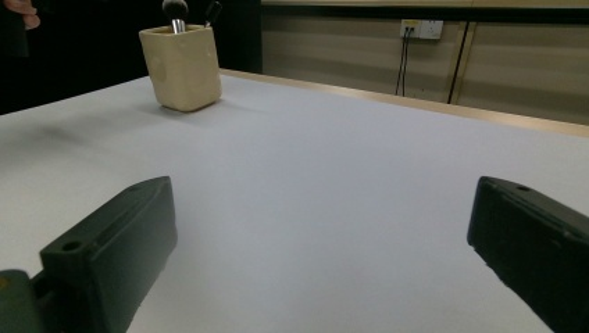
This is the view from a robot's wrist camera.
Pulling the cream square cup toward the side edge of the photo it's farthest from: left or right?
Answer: right
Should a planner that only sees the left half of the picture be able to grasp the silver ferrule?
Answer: yes
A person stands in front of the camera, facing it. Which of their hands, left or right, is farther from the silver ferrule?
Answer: left
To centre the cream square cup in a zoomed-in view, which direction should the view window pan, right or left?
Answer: left
